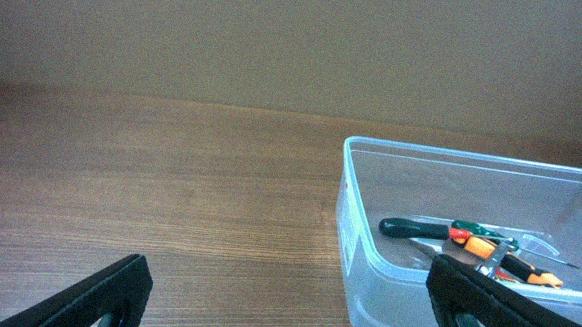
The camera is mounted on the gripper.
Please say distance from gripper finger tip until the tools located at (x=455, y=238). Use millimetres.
309 millimetres
